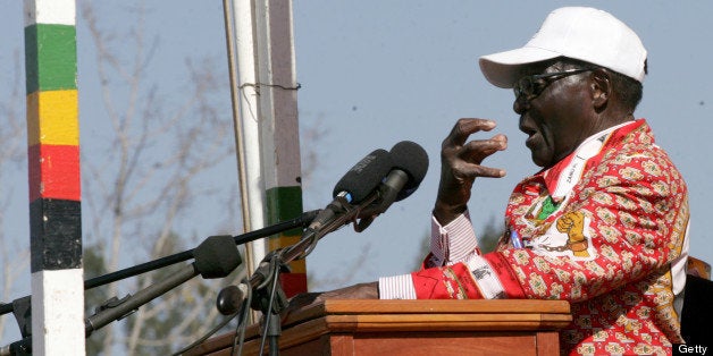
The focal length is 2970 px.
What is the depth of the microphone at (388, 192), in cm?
683.2
